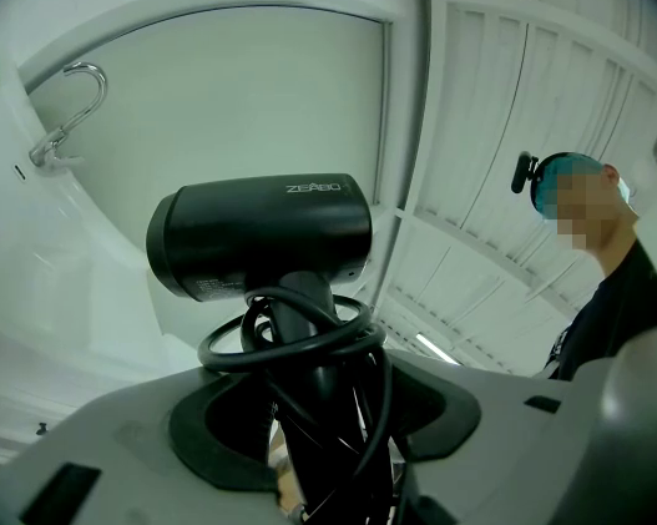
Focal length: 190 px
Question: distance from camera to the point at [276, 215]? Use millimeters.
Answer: 91 mm

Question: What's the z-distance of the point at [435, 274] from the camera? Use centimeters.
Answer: 211.0 cm

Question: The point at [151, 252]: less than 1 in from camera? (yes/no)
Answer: no

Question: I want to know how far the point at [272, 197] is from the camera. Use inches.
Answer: 3.6 in

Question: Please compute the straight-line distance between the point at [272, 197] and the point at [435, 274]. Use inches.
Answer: 95.2 in

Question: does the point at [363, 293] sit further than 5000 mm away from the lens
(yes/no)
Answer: no

